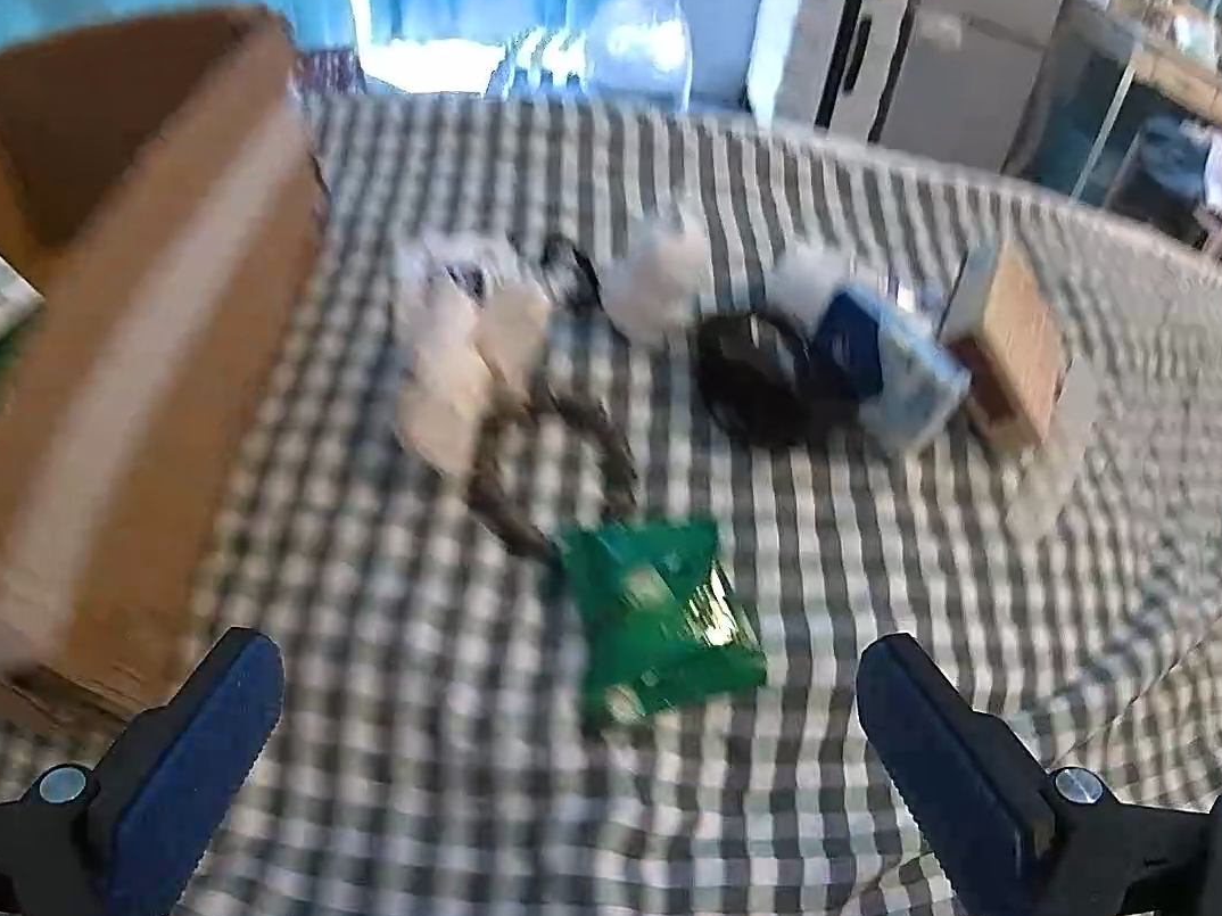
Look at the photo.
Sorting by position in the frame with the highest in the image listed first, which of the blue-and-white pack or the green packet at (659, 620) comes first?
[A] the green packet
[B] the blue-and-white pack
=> B
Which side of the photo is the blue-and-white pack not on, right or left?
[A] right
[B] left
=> B
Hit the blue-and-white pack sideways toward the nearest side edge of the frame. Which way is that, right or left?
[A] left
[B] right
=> B
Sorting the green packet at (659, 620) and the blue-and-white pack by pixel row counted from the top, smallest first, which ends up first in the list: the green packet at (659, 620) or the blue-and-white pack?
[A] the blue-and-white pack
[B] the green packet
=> A
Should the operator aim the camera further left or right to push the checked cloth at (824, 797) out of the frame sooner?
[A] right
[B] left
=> B
